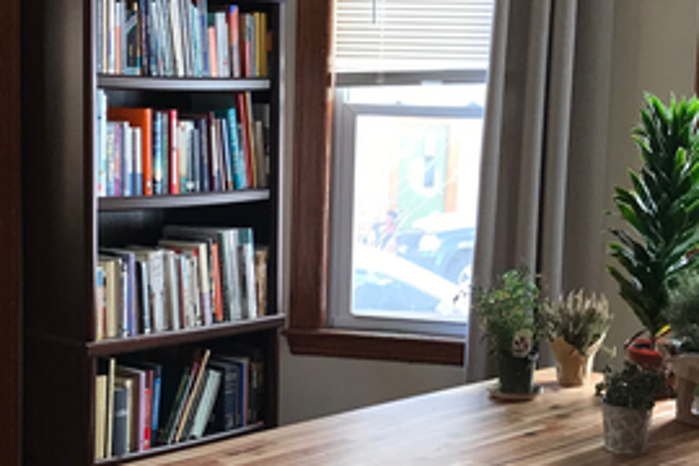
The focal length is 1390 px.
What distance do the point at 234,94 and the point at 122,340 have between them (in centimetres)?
88

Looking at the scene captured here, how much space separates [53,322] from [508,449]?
5.28 feet

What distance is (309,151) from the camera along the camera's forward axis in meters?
4.54

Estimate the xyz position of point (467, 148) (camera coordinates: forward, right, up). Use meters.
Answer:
(4.52, 0.38, 0.27)

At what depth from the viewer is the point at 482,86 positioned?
4443 millimetres

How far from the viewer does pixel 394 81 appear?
449cm

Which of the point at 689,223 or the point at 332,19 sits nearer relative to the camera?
the point at 689,223

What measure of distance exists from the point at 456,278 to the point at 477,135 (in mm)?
469

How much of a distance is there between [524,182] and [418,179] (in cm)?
44

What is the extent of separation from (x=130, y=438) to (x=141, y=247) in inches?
22.9

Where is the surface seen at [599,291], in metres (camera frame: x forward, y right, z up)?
(4.40, 0.79, -0.18)

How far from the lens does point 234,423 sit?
4260mm

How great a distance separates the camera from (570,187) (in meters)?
4.37

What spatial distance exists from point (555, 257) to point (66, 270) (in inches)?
58.6

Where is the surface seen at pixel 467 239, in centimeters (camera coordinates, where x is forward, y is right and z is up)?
(454, 38, -2)

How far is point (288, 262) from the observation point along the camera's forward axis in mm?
4632

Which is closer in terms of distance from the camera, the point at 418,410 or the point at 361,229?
the point at 418,410

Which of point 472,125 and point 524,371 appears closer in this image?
point 524,371

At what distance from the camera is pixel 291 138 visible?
454cm

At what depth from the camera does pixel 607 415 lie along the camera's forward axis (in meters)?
2.72

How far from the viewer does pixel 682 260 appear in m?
3.39

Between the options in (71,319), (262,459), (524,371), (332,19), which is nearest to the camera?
(262,459)

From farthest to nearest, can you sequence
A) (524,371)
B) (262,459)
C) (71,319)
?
1. (71,319)
2. (524,371)
3. (262,459)
